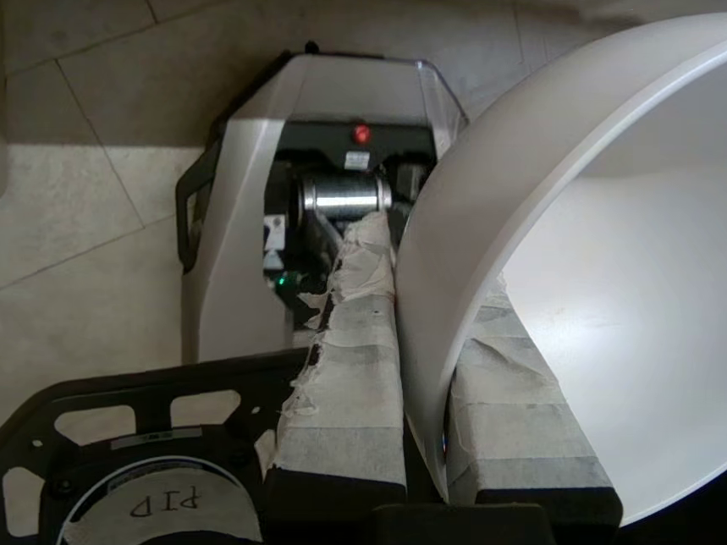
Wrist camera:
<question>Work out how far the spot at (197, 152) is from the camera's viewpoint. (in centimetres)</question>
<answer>106.2 cm</answer>
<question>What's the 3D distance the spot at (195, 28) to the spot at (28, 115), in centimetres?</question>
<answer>32.7 cm</answer>
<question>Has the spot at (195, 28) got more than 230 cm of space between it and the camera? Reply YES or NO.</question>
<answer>NO</answer>
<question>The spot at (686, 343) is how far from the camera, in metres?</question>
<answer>0.143 m</answer>
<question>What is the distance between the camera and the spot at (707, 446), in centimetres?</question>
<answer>13.9 cm</answer>
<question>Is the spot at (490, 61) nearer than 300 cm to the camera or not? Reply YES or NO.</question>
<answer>YES</answer>
